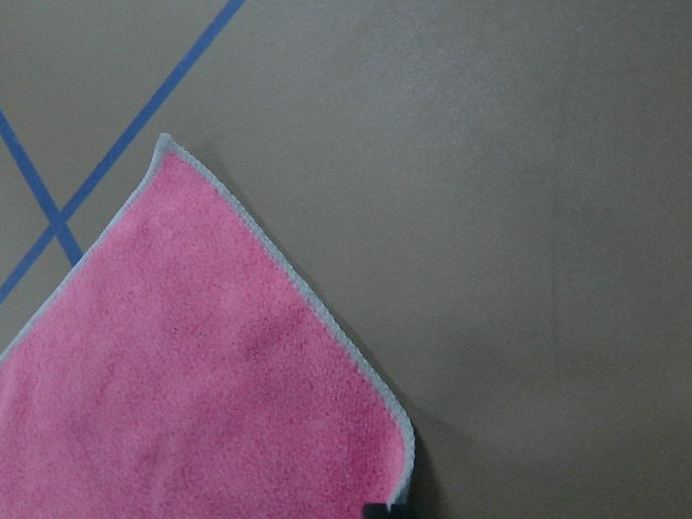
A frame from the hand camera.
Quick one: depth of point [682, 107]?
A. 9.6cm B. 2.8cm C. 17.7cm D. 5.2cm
C
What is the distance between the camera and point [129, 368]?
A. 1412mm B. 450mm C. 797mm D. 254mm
D
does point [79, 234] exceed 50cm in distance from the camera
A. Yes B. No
B
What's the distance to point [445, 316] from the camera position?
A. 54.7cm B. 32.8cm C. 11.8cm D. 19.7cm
D
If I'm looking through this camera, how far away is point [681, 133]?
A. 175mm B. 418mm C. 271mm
A
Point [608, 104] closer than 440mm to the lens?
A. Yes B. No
A
